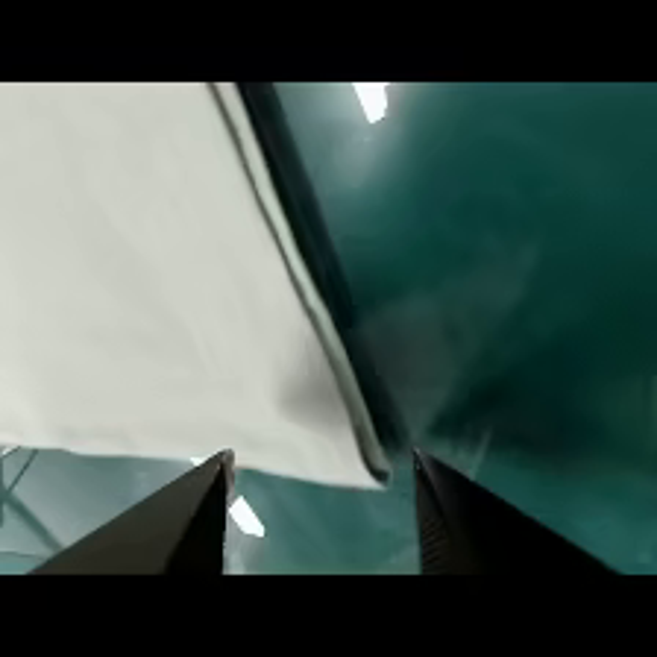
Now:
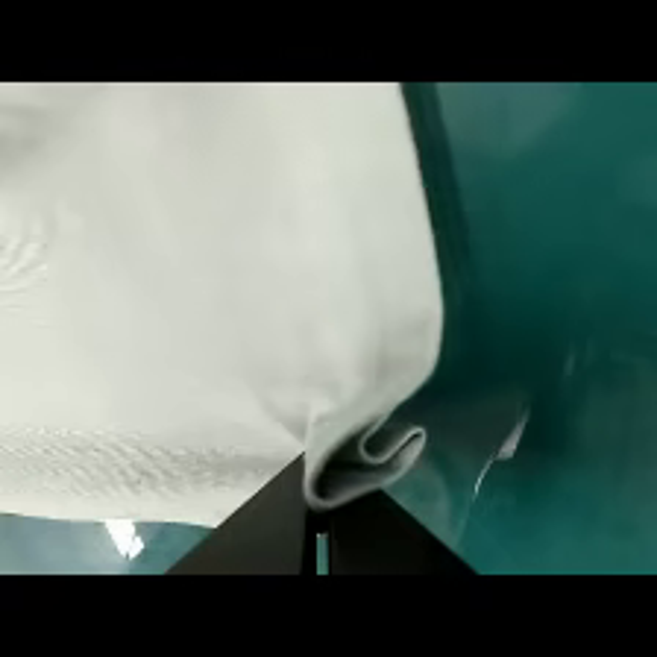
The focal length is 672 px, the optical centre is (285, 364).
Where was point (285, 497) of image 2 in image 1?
on the gripper
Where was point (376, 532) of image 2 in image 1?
on the gripper
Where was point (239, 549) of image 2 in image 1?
on the gripper
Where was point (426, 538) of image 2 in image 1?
on the gripper
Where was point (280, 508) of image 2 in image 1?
on the gripper
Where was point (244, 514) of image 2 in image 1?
on the gripper
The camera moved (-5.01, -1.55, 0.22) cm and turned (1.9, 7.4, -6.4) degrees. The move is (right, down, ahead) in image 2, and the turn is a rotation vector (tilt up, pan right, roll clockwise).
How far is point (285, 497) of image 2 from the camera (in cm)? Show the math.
Same point in image 1: it moves with the camera, so can't triangulate
Estimated depth ≈ 13.5 cm
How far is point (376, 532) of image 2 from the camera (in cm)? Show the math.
Same point in image 1: it moves with the camera, so can't triangulate
Estimated depth ≈ 11.8 cm
